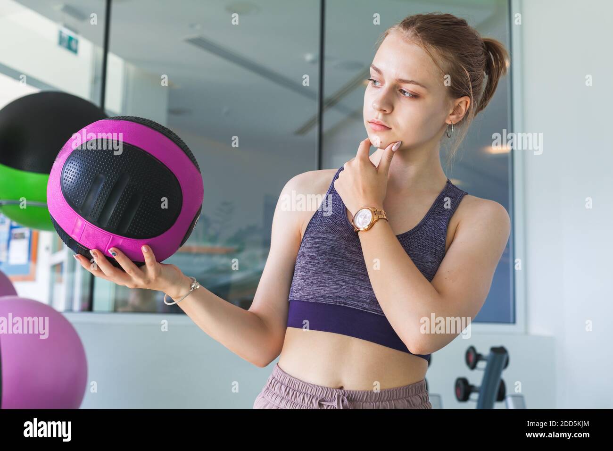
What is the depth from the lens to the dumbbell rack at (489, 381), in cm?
241.2
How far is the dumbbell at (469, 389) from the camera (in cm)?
235.9
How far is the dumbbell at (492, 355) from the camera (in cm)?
251.4
